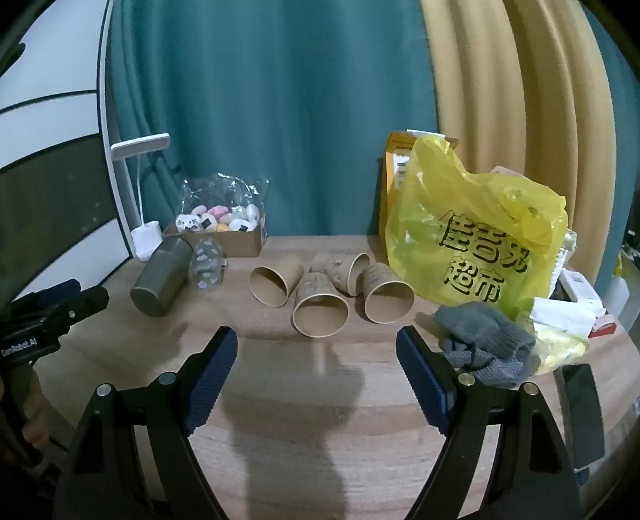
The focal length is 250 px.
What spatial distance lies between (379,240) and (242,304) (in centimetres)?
36.0

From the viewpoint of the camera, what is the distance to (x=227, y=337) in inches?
3.86

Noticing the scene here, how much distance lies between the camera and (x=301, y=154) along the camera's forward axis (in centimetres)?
54.4

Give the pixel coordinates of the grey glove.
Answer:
[484,340]

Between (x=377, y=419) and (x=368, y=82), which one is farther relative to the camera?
(x=368, y=82)

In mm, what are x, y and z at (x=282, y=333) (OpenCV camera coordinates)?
(-49, 103, 344)

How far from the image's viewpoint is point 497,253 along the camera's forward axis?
0.300 metres

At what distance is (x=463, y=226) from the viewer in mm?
347

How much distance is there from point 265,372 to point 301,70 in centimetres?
58.2

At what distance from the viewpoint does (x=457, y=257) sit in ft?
1.151

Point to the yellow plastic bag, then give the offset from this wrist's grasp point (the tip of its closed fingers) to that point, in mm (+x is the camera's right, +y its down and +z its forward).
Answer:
(475, 239), offset (250, -72, 202)

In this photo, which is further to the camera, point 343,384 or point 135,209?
point 135,209

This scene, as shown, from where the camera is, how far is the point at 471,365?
0.234 metres

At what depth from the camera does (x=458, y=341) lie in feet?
0.890

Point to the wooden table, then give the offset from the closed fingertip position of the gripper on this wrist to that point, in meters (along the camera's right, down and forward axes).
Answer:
(279, 400), offset (-0.043, 0.121, 0.119)

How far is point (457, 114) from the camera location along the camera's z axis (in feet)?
1.428

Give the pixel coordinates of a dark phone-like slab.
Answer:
(582, 412)

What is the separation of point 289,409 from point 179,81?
709mm

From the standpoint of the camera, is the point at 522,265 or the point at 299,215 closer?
the point at 522,265

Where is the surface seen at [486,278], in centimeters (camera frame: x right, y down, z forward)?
(25.7, 2.5, 31.0)

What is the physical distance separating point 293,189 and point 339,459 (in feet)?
1.851
